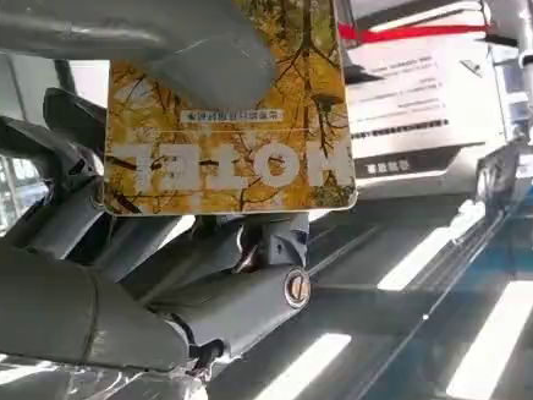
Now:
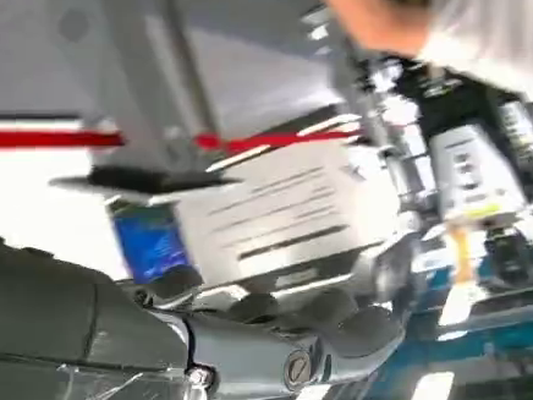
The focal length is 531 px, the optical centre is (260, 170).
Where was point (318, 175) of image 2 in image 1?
[427, 65]
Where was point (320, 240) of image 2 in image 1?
[421, 132]
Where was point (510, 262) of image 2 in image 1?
out of view
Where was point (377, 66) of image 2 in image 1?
out of view
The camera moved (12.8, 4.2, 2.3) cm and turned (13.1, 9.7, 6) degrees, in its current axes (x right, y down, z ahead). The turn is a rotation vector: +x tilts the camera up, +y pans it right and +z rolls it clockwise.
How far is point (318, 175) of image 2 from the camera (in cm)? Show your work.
Match in image 1: (427, 65)
Lens distortion: small
With the camera's turn undone = (427, 65) rotated by (-13.1, -9.7, -6) degrees = (325, 178)
Parallax in x = 325 - 318 = 7 px, too small to triangulate
Depth ≈ 803.1 cm
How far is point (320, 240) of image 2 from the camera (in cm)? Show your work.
Match in image 1: (421, 132)
Lens distortion: small
With the camera's turn undone = (421, 132) rotated by (-13.1, -9.7, -6) degrees = (329, 242)
Parallax in x = 329 - 320 = 9 px, too small to triangulate
Depth ≈ 821.0 cm
